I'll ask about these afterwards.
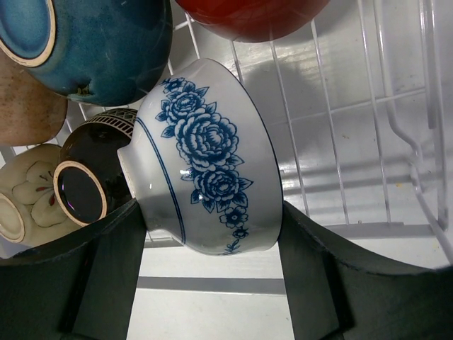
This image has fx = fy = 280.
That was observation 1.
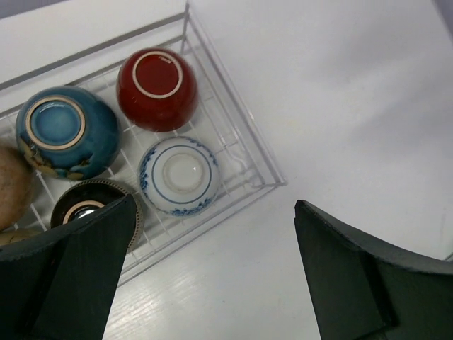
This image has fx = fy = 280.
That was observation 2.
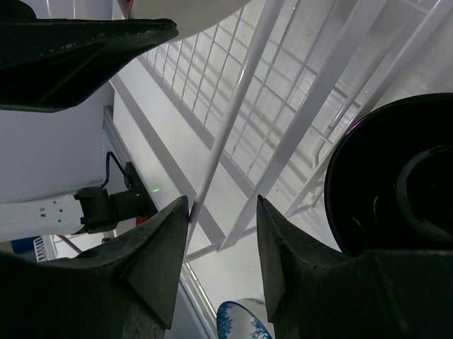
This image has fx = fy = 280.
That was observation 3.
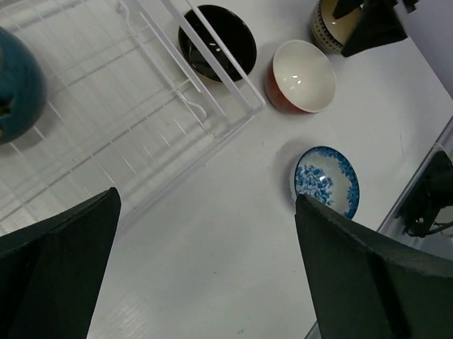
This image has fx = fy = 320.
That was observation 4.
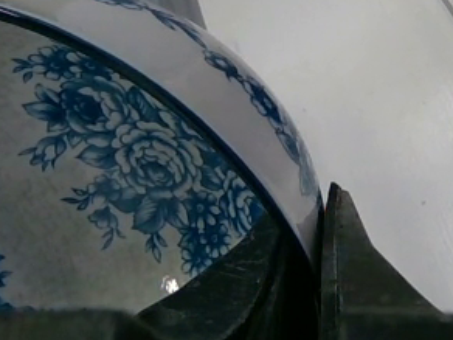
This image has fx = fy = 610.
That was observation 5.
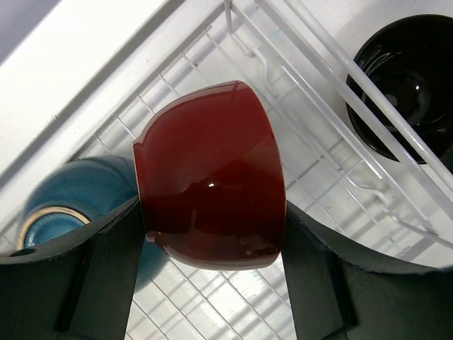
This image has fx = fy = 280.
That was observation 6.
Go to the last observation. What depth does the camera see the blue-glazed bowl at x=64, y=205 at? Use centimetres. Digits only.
17.9
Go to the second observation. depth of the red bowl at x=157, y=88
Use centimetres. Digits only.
33.9
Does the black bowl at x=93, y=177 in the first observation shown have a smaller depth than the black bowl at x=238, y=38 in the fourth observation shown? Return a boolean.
true
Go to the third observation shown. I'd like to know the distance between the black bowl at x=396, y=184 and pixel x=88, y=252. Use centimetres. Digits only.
17.7
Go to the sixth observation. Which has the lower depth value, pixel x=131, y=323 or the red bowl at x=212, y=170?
red bowl at x=212, y=170
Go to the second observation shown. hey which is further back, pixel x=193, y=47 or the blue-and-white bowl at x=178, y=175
pixel x=193, y=47
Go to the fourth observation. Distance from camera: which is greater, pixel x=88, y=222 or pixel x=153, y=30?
pixel x=153, y=30
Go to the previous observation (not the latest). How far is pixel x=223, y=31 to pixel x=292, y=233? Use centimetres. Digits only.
60.7
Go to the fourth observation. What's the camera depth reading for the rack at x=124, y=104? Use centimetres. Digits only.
40.8
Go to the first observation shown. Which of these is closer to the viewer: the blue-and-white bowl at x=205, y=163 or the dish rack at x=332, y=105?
blue-and-white bowl
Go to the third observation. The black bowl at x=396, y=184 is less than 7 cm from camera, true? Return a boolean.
false
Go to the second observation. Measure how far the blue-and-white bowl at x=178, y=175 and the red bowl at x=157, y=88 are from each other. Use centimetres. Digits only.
10.9
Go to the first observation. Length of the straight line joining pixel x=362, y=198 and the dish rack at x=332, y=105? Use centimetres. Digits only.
8.1
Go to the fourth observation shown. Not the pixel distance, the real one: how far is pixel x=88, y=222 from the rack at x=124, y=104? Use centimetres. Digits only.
32.3
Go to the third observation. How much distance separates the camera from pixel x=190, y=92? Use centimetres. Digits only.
39.1
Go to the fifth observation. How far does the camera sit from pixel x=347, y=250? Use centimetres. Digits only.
10.0
